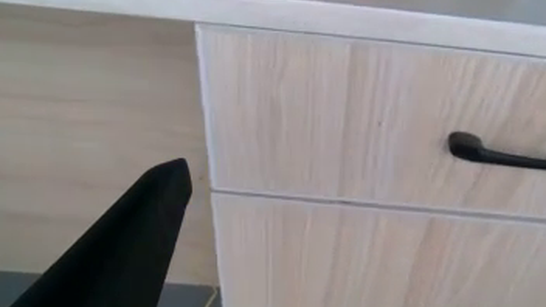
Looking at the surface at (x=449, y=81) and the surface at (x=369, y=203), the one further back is the surface at (x=369, y=203).
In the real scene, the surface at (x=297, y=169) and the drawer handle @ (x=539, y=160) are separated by 15 cm, point to point.
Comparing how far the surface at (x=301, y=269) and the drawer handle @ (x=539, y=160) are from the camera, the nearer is the drawer handle @ (x=539, y=160).
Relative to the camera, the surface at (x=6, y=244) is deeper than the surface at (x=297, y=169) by 90 cm.
